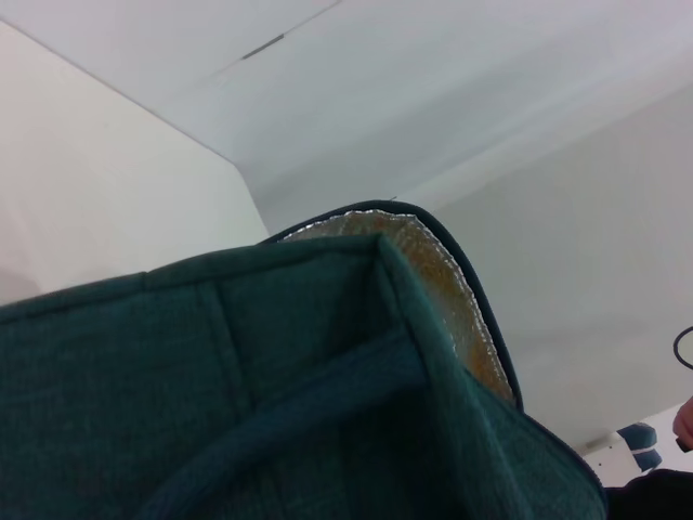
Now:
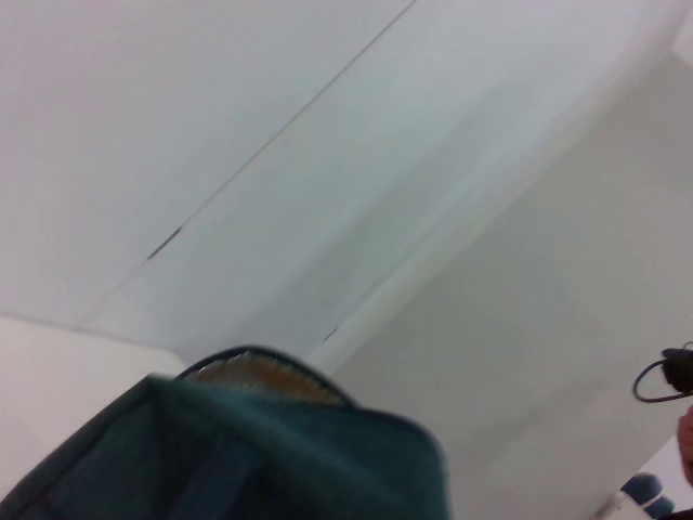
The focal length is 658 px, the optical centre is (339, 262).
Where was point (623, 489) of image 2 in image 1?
[619, 431]
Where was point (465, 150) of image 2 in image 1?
[602, 43]
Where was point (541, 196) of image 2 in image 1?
[653, 122]
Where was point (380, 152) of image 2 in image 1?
[517, 15]
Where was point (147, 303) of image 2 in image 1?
[227, 108]
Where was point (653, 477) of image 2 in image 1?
[651, 430]
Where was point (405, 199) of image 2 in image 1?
[518, 80]
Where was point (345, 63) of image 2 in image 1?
out of view
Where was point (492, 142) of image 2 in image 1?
[632, 44]
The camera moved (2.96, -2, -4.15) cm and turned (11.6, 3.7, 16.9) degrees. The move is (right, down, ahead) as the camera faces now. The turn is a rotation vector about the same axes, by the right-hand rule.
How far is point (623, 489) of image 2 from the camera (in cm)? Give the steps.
Same point in image 1: (619, 431)
Lens distortion: small
With the camera's turn undone = (619, 431) rotated by (-11.6, -3.7, -16.9) degrees = (644, 485)
Parallax in x = 644 - 623 = 21 px
Pixels from centre = 644 - 339 = 305 px
Depth = (focal length × move right - pixels from centre × move ahead) / parallax = (658 × 2.96 - 305 × (-4.15)) / 21 = (1947.68 - (-1265.75)) / 21 = 3213.43 / 21 = 153.0 cm
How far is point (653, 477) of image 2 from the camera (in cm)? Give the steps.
Same point in image 1: (651, 430)
Lens distortion: small
With the camera's turn undone = (651, 430) rotated by (-11.6, -3.7, -16.9) degrees = (673, 473)
Parallax in x = 673 - 653 = 20 px
Pixels from centre = 673 - 339 = 334 px
Depth = (focal length × move right - pixels from centre × move ahead) / parallax = (658 × 2.96 - 334 × (-4.15)) / 20 = (1947.68 - (-1386.1)) / 20 = 3333.78 / 20 = 166.7 cm
